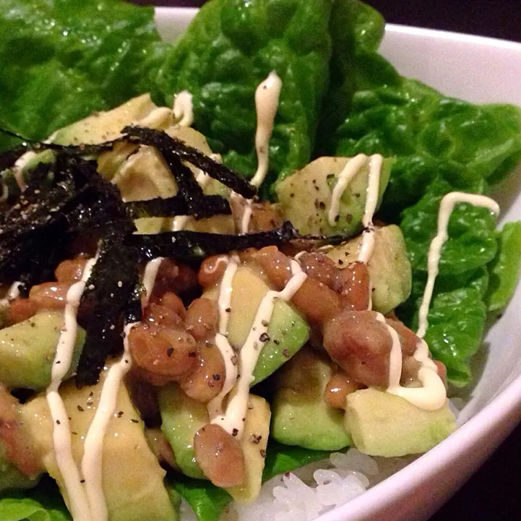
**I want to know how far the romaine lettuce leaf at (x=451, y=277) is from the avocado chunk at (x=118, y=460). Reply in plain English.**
I'd say 88 mm.

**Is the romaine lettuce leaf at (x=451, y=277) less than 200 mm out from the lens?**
No

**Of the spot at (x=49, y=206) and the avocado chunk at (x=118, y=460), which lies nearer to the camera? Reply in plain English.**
The avocado chunk at (x=118, y=460) is the nearer one.

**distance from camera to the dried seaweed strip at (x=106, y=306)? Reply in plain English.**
The depth is 207 mm.

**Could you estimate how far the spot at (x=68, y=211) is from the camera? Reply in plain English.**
The depth is 225 mm.

